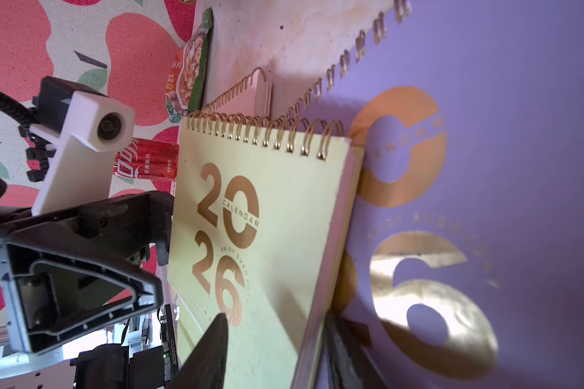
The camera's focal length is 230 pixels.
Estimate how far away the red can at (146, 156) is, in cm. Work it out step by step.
Real size ≈ 6.3 cm
Edge pixels: (144, 178), (148, 140)
Size in pixels = √((148 − 144)² + (178 − 140)²) = 38 px
Distance = focal length × real size ÷ size in pixels = 230 × 6.3 ÷ 38 = 38.1 cm
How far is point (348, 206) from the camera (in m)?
0.084
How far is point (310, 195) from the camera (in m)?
0.083
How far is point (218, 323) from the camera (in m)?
0.087
